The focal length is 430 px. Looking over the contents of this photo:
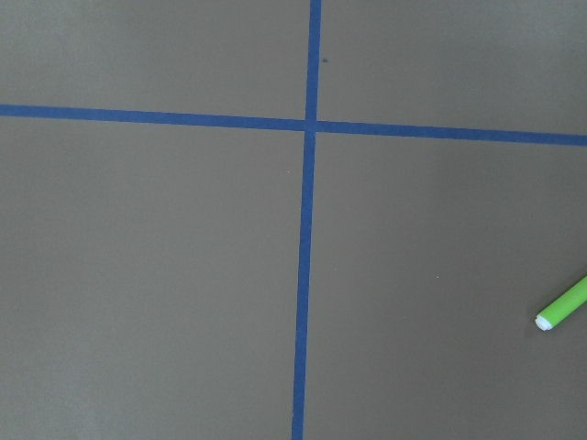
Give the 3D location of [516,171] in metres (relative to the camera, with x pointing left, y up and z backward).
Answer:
(-0.203, 0.045, -0.387)

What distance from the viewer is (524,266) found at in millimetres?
386

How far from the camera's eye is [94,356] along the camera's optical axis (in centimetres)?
37.3

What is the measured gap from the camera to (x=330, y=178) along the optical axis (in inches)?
15.00

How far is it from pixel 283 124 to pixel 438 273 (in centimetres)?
19.3

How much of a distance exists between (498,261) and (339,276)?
0.476 ft

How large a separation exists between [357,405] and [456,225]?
0.185m

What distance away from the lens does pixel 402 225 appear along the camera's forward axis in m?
0.383

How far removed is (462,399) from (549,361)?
3.45 inches

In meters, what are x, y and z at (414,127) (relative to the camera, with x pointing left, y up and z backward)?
(-0.109, 0.085, -0.384)

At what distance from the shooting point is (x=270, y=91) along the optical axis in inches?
14.94

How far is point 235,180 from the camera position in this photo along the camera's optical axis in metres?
0.378

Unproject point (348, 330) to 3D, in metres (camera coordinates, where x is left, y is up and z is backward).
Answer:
(-0.049, -0.097, -0.381)

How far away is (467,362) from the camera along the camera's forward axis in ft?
1.261

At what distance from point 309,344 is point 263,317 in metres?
0.047

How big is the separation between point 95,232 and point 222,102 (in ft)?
0.525

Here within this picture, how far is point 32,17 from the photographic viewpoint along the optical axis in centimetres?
37.2

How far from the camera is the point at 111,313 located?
0.374 meters
